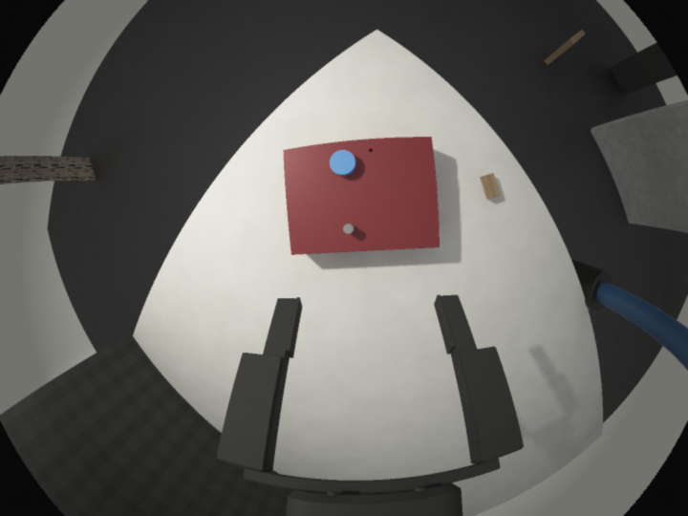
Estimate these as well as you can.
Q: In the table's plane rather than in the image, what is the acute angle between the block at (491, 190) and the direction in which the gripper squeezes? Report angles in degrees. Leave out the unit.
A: 71
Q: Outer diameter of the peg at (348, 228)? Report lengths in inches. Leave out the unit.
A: 0.5
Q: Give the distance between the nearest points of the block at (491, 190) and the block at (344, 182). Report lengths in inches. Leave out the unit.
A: 3.2
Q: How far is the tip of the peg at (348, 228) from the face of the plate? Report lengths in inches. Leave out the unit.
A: 0.6
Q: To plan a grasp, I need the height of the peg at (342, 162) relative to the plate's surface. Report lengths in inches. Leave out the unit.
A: 0.5
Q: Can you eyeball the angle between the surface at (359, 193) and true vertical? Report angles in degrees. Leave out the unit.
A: 90
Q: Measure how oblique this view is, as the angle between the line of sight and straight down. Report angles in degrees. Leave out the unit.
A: 13
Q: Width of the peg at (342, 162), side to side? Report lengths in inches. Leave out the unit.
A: 1.2
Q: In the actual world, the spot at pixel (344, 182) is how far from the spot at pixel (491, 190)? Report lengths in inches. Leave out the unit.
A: 8.4
